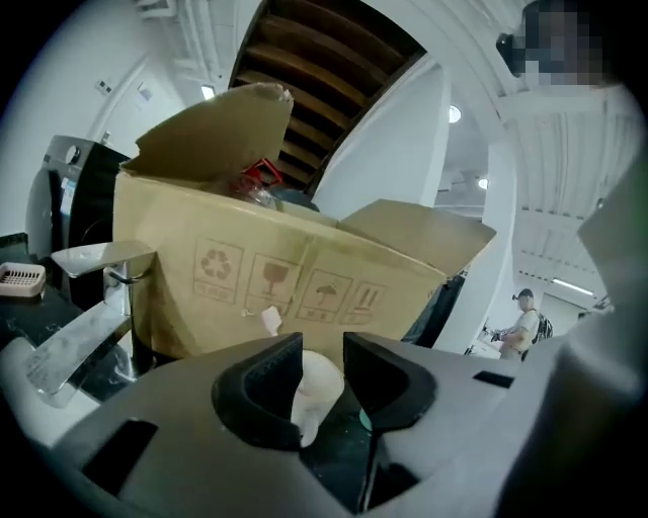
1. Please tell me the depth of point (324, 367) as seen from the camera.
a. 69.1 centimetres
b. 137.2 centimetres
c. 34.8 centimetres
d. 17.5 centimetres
d
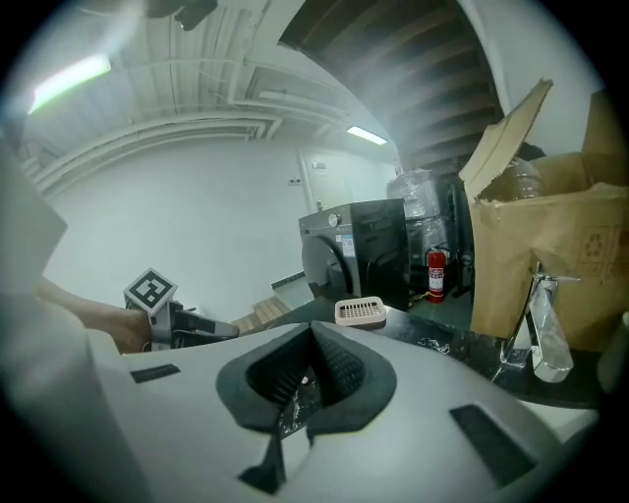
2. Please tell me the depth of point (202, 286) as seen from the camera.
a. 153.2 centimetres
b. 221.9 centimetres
a
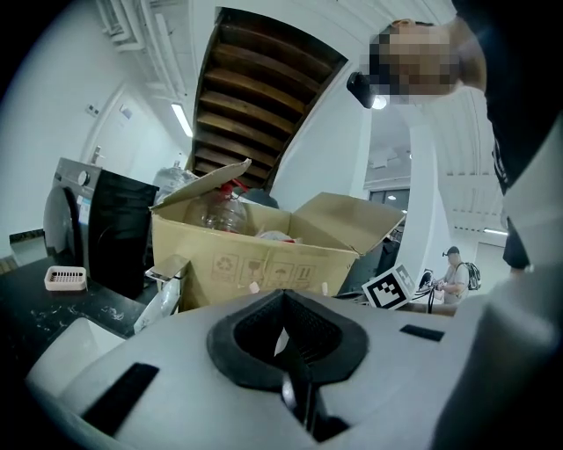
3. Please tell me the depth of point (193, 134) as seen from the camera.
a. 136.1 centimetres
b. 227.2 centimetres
a
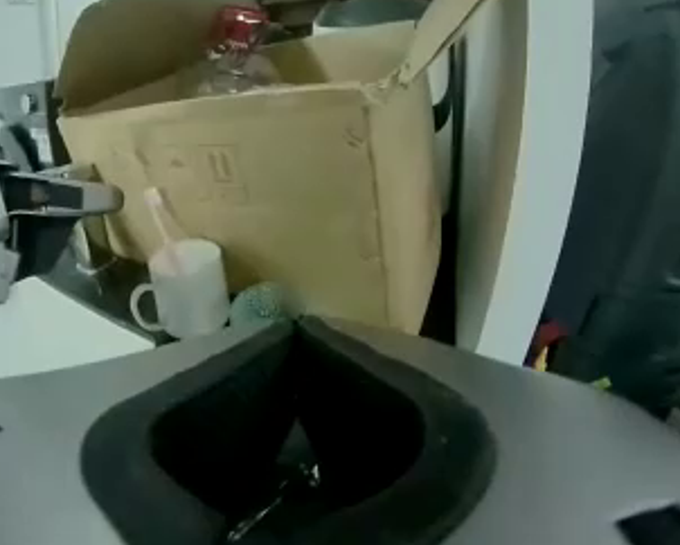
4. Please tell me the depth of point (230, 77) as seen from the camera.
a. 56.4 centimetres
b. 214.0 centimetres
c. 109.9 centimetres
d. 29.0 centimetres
a
